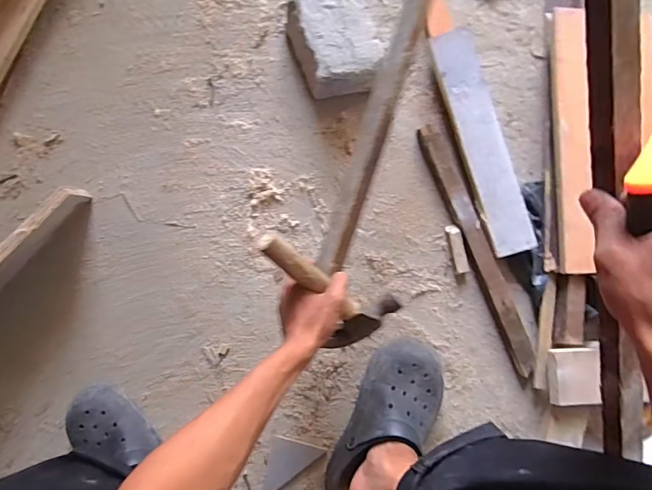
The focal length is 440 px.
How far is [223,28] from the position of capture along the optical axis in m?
0.744

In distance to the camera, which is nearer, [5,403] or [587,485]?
[587,485]

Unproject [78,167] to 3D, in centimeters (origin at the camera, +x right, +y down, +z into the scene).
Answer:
(-42.5, -13.2, 71.5)

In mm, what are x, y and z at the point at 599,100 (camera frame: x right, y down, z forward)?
(196, -104, 347)

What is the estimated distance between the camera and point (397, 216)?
0.733 meters

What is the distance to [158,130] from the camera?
0.723m

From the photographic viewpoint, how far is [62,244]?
68.7cm

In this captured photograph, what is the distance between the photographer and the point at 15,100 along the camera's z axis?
71.6 cm

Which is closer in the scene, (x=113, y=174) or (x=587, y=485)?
(x=587, y=485)

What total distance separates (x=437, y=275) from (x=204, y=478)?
485mm

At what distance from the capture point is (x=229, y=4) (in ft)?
2.462

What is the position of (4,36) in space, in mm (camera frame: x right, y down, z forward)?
(-545, -352, 702)

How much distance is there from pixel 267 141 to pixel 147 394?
1.512 feet

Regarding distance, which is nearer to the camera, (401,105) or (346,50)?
(346,50)

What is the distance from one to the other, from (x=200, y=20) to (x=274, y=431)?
2.293 feet

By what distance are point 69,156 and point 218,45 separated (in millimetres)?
319

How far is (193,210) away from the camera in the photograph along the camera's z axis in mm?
713

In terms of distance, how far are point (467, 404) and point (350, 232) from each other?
14.21 inches

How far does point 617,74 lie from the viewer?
0.336 m

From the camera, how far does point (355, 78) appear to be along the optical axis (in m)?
0.684

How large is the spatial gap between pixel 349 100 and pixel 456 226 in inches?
10.68
